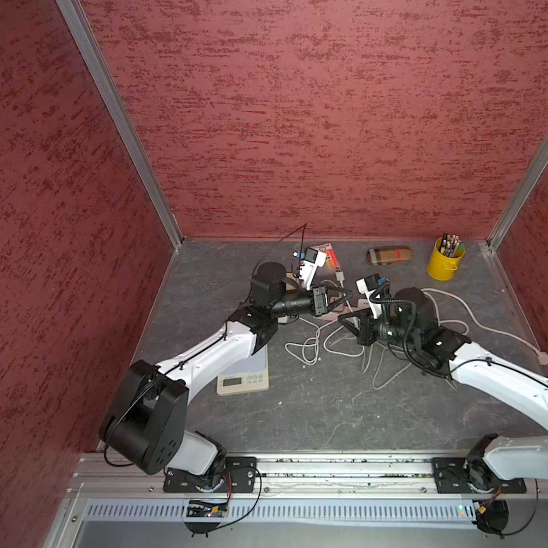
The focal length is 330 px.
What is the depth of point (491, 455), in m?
0.630
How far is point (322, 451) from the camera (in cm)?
80.0
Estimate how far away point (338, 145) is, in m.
0.965
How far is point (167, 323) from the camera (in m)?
1.020
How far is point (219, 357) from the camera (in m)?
0.532
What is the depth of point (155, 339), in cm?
97.9
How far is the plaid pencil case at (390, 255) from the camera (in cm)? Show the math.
Endpoints: (366, 255), (413, 255)
Physical span ≈ 16.7 cm
Span in pixels = 413 − 366 = 47 px
Distance from the camera = focal length × physical span / span in pixels = 330 × 16.7 / 47 = 117.3 cm
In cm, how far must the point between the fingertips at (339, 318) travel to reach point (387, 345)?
12.9
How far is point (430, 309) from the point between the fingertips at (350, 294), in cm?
19.6
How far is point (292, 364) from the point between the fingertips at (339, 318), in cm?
24.4
